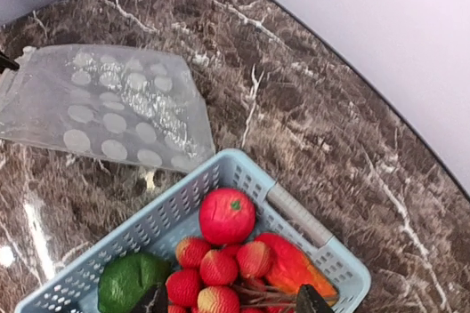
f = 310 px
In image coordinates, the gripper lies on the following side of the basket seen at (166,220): right.
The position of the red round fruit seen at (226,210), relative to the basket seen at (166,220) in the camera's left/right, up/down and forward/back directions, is 6.6 cm to the right, 1.6 cm up and 1.6 cm back.
